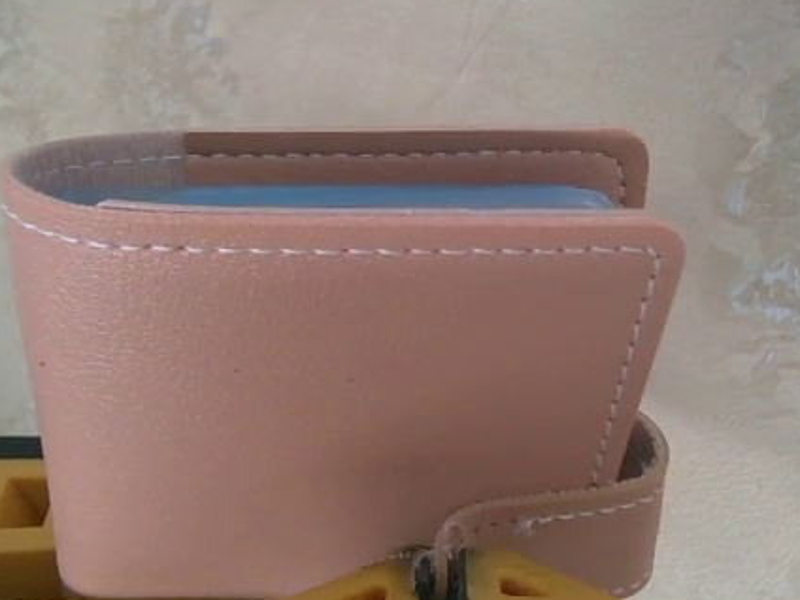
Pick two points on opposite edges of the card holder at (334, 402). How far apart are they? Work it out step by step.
Actual size: about 6.7 cm
Edges: (28, 365), (652, 361)
Size in the image = sqrt((652 - 28)^2 + (365 - 361)^2) = 624 px
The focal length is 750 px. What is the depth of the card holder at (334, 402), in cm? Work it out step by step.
Depth = focal length * actual size / size in the image = 750 * 6.7 / 624 = 8.1 cm
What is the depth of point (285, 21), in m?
0.340
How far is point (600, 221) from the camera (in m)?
0.071
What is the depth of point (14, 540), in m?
0.104
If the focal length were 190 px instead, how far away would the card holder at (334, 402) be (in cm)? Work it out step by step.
Depth = focal length * actual size / size in the image = 190 * 6.7 / 624 = 2.0 cm
